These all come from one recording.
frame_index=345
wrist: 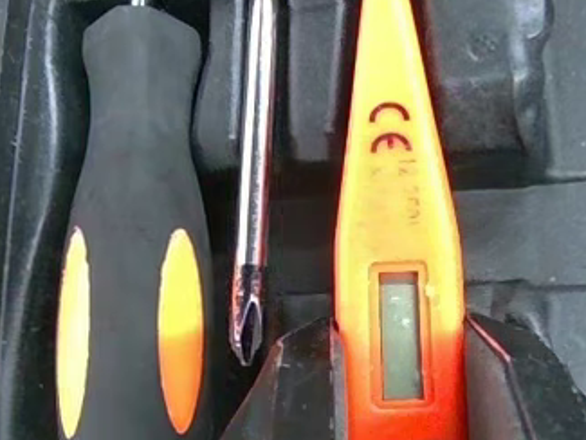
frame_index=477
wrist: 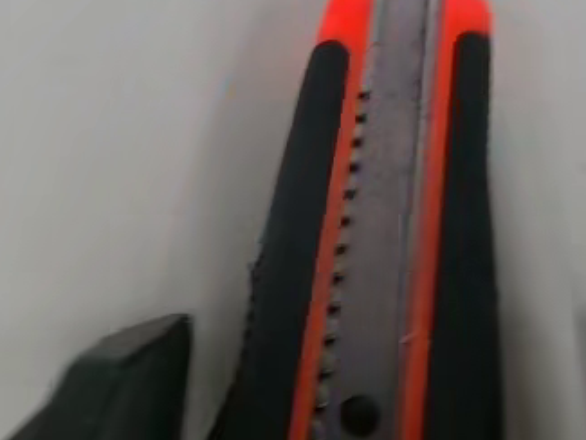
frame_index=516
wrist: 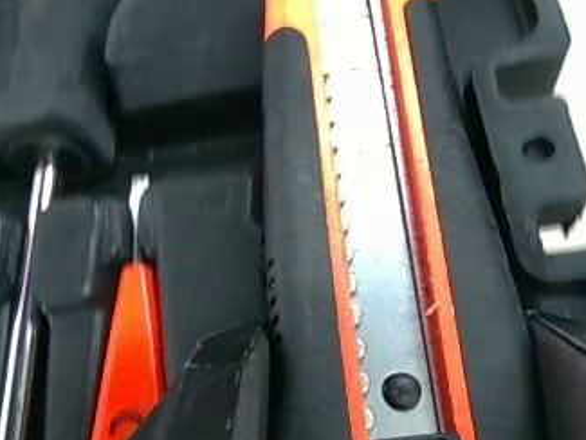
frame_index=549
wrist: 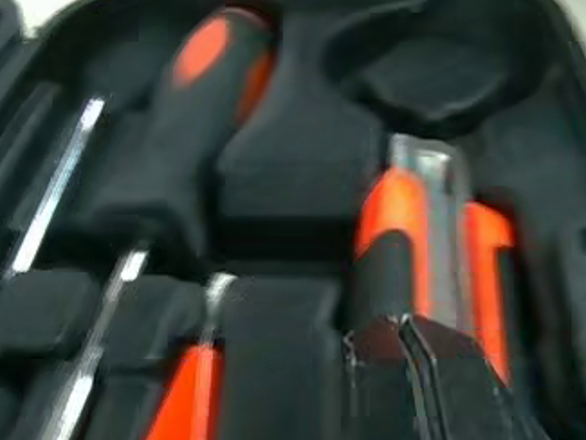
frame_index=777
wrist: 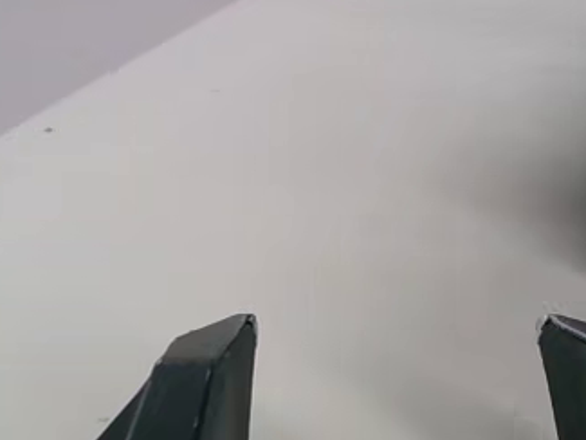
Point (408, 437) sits 5 inches from the camera.
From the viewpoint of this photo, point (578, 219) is 6 inches away.
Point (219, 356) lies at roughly 3 inches from the camera.
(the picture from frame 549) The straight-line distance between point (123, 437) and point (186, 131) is 3 inches.
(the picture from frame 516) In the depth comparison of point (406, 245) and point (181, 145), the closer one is point (406, 245).
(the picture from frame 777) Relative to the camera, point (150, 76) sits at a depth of 11 inches.
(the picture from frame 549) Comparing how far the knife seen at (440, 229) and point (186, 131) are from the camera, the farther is point (186, 131).
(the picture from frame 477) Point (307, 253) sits 4 inches from the camera.
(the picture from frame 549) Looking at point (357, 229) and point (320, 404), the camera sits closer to point (320, 404).
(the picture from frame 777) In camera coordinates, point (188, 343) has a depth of 3 inches.
